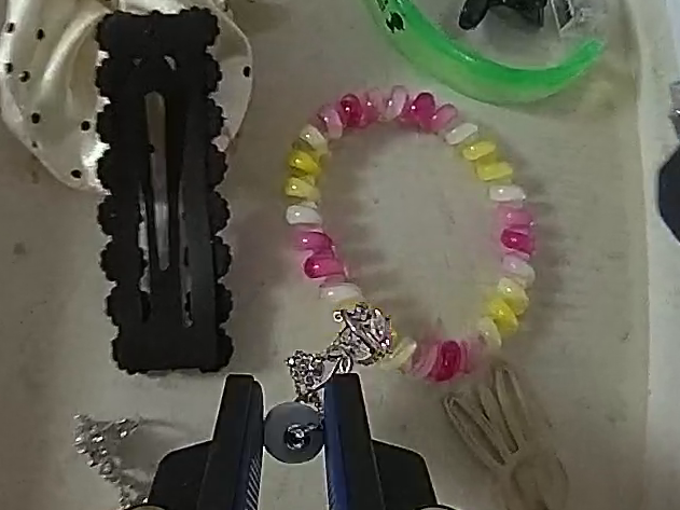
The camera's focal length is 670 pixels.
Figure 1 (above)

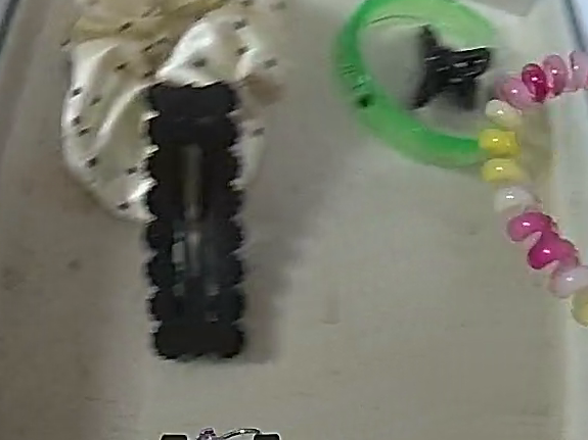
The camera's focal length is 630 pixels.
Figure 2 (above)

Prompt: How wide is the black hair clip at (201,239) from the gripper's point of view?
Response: 28 mm

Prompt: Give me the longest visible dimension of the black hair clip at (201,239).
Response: 81 mm

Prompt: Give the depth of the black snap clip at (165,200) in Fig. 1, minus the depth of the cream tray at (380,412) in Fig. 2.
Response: -43 mm

